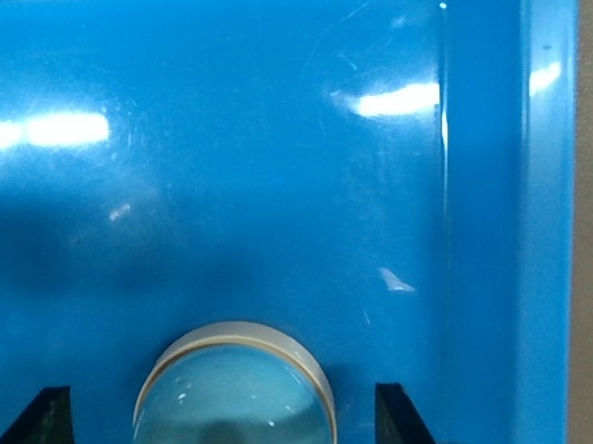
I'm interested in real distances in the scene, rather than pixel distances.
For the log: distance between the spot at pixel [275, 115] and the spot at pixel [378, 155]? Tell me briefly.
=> Close to 3.4 cm.
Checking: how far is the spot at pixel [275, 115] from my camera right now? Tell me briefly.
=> 16.1 cm, roughly.
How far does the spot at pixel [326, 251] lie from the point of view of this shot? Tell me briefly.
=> The spot at pixel [326, 251] sits about 16.6 cm away.
